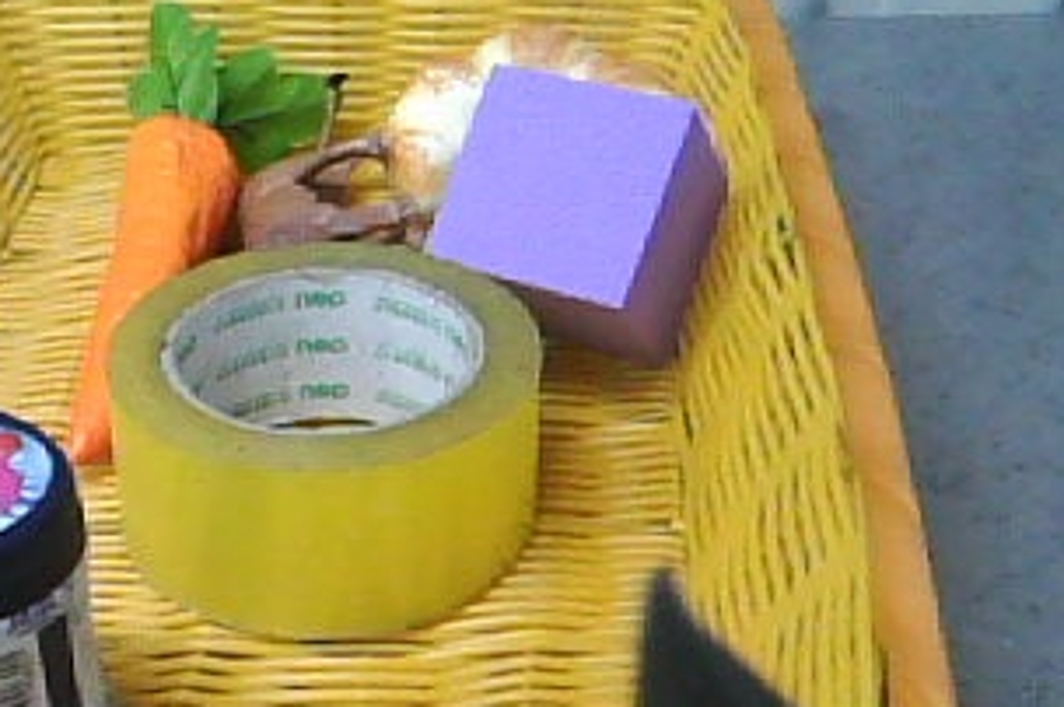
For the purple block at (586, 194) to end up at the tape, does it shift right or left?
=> left
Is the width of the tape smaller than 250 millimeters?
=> yes
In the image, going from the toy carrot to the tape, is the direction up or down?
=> down
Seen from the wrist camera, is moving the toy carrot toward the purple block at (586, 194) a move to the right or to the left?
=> right
